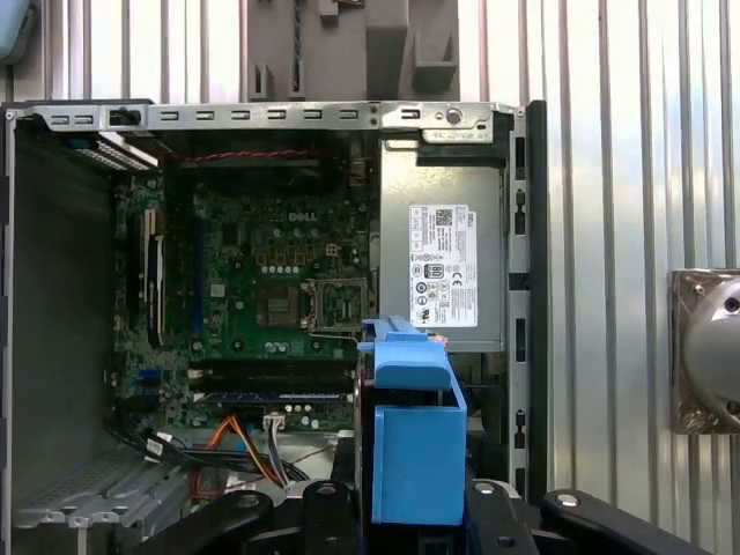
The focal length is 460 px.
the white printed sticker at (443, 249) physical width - 4.2 cm
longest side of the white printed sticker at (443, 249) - 7.7 cm
